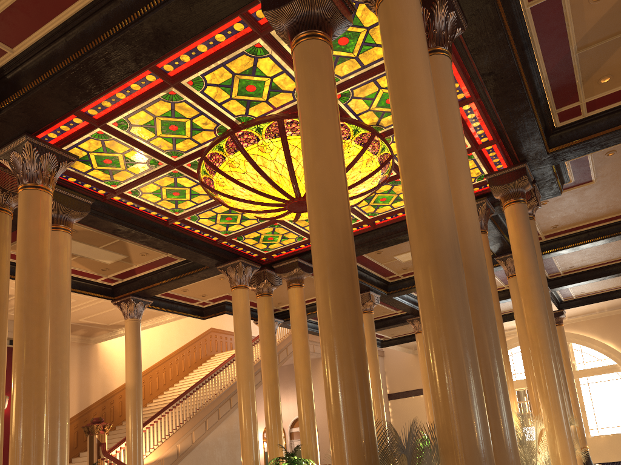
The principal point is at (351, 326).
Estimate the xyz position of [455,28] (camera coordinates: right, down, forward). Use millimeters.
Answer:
(958, -2874, 5075)

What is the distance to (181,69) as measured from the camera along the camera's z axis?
5.80m

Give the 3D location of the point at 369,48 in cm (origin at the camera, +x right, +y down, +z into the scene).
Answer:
(15, -307, 582)

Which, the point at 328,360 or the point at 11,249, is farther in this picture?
the point at 11,249

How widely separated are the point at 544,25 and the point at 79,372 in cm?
1562

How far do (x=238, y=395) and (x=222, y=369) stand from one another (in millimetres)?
6444

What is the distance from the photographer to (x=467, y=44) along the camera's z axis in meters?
5.55

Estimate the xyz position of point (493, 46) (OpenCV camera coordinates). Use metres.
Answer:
(1.47, -2.99, 5.63)

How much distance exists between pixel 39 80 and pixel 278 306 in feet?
34.0

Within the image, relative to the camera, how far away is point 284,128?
6.78 meters

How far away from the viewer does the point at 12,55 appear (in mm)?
5311

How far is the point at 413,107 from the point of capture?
388 centimetres

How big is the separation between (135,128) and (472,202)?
460 cm

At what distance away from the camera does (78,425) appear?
52.3ft

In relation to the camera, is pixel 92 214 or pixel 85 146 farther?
pixel 92 214

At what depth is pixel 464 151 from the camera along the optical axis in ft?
15.3

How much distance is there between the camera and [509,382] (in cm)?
878

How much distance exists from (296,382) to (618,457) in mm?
17129

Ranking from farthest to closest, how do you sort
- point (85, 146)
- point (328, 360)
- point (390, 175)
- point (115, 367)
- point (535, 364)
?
point (115, 367), point (390, 175), point (535, 364), point (85, 146), point (328, 360)

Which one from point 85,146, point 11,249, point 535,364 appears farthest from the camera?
point 11,249

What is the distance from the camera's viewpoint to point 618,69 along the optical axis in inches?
266

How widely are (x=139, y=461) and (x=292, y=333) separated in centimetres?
439

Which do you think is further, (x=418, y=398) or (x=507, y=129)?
(x=418, y=398)
